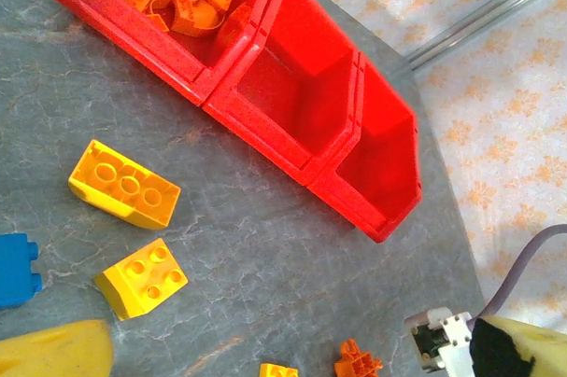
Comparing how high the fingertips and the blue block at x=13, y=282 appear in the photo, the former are lower.
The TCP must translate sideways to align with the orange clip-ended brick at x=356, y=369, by 6.0 cm right.
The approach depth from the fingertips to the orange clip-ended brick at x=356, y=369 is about 15.7 cm.
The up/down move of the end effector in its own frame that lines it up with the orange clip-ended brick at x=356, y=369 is 20.0 cm down.
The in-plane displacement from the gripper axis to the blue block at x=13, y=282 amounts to 12.6 cm left and 3.4 cm down.
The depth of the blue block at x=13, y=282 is 16.7 cm.
